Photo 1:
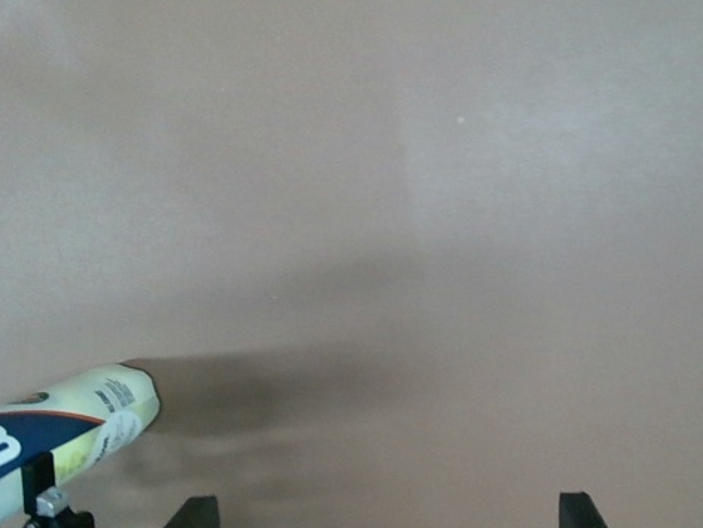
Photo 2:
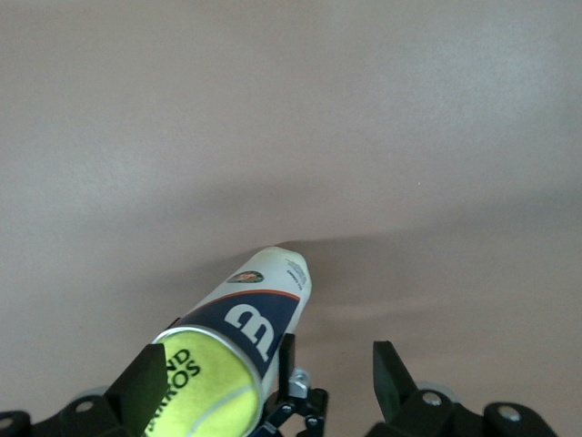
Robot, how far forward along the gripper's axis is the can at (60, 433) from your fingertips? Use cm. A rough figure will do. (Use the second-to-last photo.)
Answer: 25 cm.
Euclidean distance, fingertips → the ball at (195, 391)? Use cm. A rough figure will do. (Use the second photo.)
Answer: 5 cm.
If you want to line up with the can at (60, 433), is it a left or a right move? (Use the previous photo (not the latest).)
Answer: left
